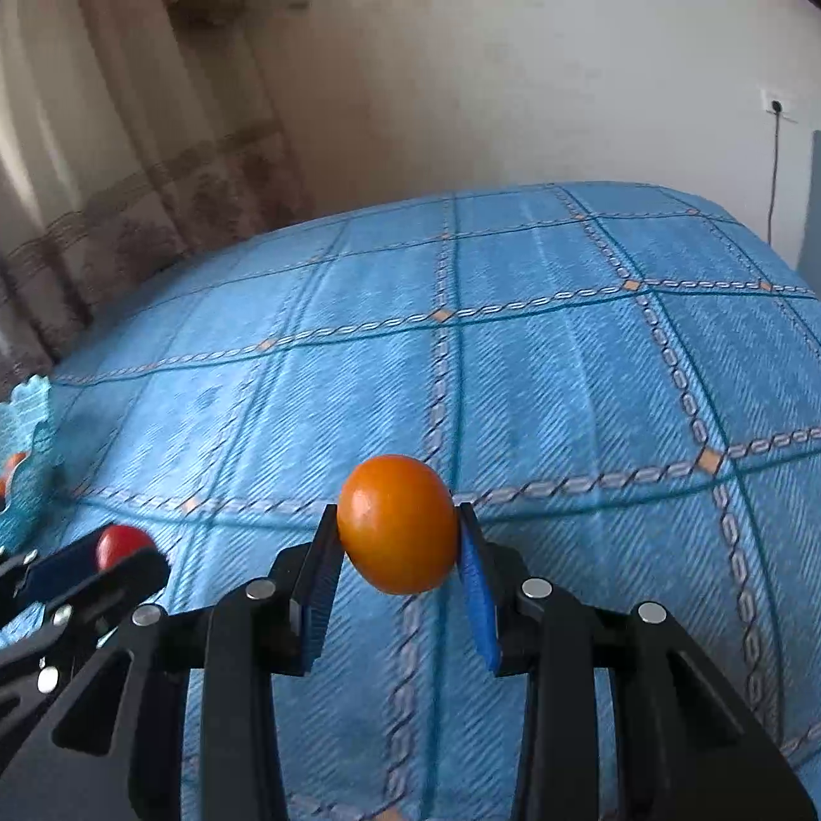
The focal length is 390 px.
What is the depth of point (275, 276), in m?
0.344
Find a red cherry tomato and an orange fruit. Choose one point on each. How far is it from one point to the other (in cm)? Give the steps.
Red cherry tomato: at (118, 539), depth ≈ 11.3 cm
Orange fruit: at (396, 516), depth ≈ 9.9 cm
Gap across the image ≈ 10.6 cm
Depth gap = 11.3 - 9.9 = 1.4 cm
Distance = √(gap across the image² + depth gap²) = √(10.6² + 1.4²) = 10.7 cm
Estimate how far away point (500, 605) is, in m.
0.074
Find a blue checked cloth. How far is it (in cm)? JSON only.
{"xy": [647, 407], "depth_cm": 15.4}
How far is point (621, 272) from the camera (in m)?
0.219
